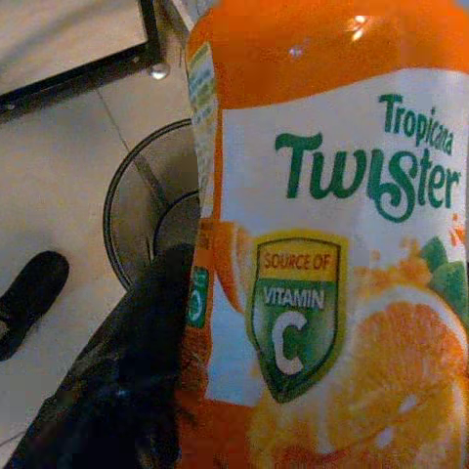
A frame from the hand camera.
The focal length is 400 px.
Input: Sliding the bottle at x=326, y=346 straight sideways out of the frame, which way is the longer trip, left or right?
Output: Left
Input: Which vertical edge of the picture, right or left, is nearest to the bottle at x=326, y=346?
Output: Right
